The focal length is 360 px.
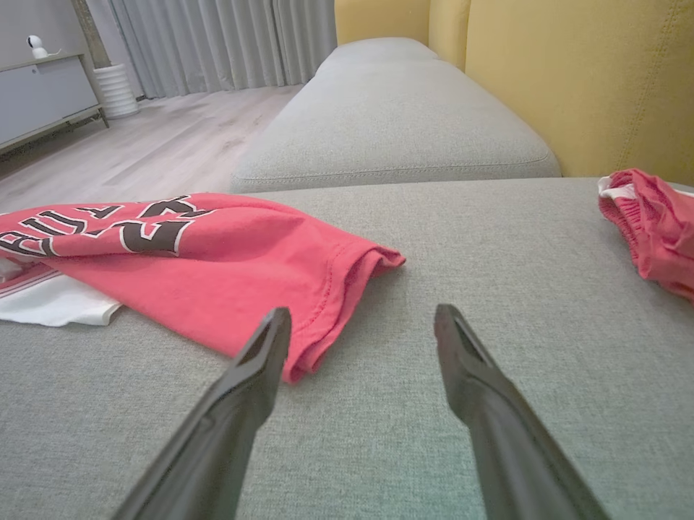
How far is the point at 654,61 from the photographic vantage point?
41.1cm

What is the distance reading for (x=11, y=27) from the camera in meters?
2.321

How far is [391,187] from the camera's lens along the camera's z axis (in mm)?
399

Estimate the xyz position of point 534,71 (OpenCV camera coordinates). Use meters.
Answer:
(0.368, -0.370, 0.707)

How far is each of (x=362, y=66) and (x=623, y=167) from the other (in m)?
0.998

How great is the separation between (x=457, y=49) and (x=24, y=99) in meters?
2.347

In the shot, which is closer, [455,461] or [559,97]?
[455,461]

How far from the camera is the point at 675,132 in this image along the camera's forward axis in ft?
1.402

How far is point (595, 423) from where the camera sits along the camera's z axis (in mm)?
149

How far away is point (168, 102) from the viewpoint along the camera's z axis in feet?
11.087

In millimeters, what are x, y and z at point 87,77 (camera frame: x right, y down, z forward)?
(-1781, -1251, 2520)

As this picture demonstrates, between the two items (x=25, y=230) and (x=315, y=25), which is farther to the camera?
(x=315, y=25)

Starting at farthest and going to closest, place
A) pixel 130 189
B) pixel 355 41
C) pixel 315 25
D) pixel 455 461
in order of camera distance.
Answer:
pixel 315 25 → pixel 355 41 → pixel 130 189 → pixel 455 461

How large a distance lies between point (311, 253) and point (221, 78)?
3.925m

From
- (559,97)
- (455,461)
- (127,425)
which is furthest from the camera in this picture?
(559,97)

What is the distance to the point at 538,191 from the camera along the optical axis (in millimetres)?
353

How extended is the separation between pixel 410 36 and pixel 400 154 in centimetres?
228.2

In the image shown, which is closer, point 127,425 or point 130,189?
point 127,425

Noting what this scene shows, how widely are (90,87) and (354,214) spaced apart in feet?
10.103

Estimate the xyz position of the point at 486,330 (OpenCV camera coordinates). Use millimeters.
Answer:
(79, 40, 196)

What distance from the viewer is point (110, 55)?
3.198m

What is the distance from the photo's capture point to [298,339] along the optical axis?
0.589 ft

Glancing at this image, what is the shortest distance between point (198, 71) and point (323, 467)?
4112mm
